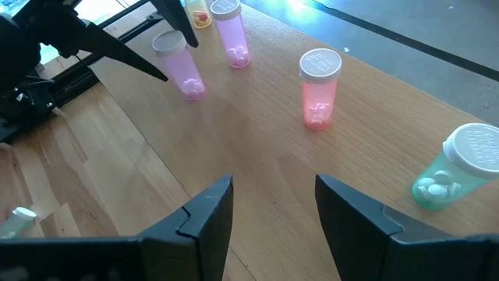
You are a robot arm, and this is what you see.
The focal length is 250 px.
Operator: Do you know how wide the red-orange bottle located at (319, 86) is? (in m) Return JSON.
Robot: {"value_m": 0.023}
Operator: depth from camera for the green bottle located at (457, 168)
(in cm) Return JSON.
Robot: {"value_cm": 12.1}
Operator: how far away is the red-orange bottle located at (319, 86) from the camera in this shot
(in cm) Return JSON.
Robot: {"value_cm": 16.4}
